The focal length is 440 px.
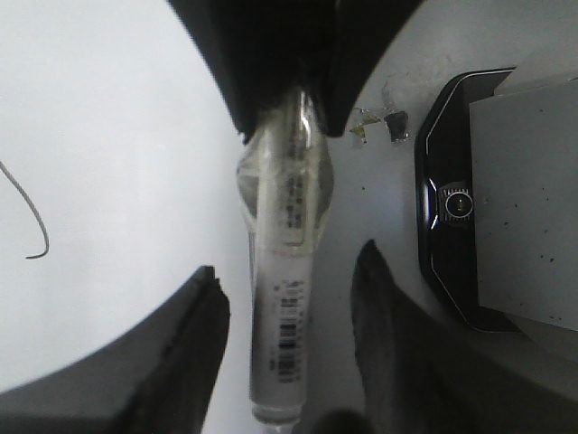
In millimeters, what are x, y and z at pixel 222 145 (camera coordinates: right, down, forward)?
(-60, -46, 392)

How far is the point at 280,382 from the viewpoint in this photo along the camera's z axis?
0.352ft

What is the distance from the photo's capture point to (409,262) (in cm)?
101.6

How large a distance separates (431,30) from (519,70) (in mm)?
232

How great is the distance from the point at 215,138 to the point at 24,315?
0.193 meters

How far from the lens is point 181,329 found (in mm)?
85

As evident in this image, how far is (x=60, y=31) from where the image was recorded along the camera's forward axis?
296 mm

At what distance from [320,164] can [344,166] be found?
942 millimetres

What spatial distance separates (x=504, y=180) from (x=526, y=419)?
734 mm

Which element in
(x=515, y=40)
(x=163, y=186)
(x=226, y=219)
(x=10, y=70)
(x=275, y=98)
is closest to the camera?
(x=275, y=98)

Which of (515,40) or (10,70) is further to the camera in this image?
(515,40)

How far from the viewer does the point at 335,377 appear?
105.0 centimetres

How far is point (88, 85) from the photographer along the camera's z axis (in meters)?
0.309

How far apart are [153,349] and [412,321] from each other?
0.051 metres

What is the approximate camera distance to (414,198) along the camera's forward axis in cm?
101.2

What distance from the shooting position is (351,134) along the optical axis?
1.043 m

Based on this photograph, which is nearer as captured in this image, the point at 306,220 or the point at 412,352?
the point at 412,352

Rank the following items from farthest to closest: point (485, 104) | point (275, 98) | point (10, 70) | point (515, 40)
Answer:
point (515, 40) → point (485, 104) → point (10, 70) → point (275, 98)

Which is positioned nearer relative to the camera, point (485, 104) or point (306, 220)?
point (306, 220)

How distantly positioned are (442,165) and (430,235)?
0.150 meters

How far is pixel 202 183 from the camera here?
376mm

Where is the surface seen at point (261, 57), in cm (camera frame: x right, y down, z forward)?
(-0.6, -3.0, 9.6)

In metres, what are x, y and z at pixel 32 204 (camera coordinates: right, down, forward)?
(-0.164, 0.005, 0.285)
